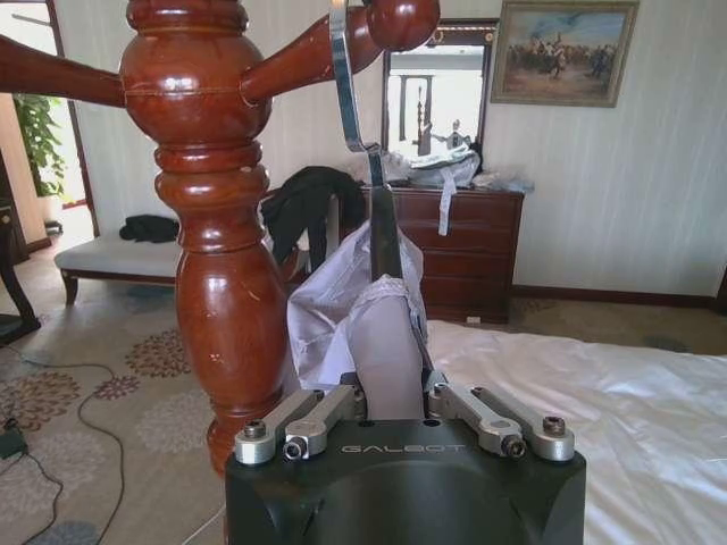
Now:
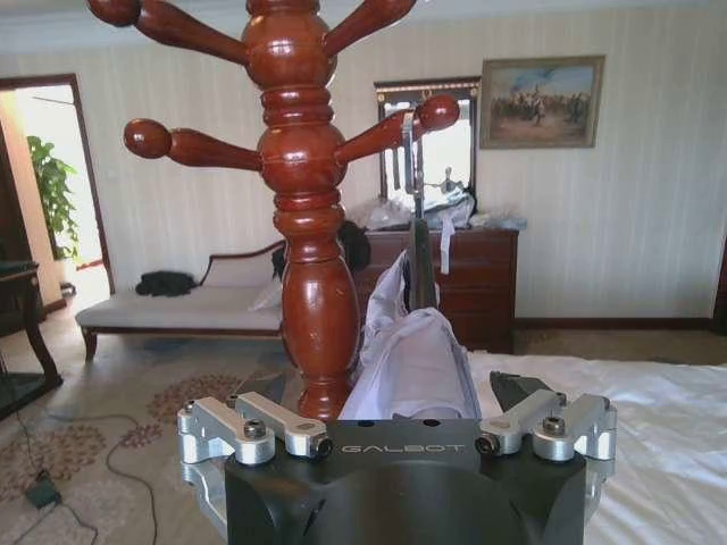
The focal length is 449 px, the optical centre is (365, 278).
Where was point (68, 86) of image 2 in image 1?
[43, 4]
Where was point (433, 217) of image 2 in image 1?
[434, 174]
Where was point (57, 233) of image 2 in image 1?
[41, 167]
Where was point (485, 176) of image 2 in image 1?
[494, 132]
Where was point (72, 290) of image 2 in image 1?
[58, 228]
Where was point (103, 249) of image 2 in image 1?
[87, 188]
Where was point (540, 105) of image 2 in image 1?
[561, 55]
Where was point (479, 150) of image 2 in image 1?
[490, 103]
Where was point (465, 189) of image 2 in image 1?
[471, 145]
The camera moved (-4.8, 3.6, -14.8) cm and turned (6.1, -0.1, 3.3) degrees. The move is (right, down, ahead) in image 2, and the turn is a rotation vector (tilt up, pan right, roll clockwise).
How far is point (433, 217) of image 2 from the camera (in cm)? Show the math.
In image 1: (434, 174)
Lens distortion: small
With the camera's turn undone = (434, 174) rotated by (-6.1, 0.1, -3.3) degrees = (429, 220)
Parallax in x = 429 - 433 = -4 px, too small to triangulate
Estimated depth ≈ 301.3 cm
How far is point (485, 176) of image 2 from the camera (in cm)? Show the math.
In image 1: (494, 132)
Lens distortion: small
With the camera's turn undone = (494, 132) rotated by (-6.1, 0.1, -3.3) degrees = (484, 176)
Parallax in x = 484 - 485 = -1 px, too small to triangulate
Estimated depth ≈ 338.1 cm
